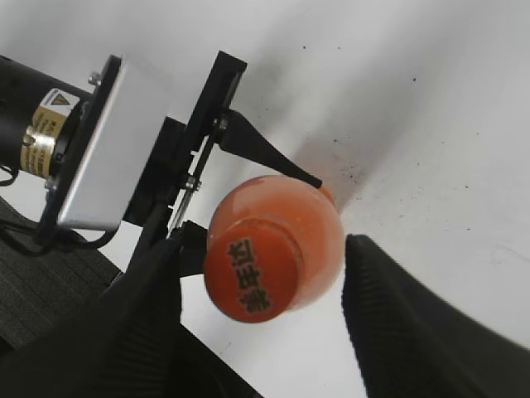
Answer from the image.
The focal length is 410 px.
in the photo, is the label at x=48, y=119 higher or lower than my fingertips higher
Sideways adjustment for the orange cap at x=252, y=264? 0.3 centimeters to the left
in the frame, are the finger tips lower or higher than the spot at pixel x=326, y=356 higher
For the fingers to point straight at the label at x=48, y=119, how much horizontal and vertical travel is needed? 11.0 centimeters to the left and 1.5 centimeters up
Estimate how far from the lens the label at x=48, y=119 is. 21.4 centimeters
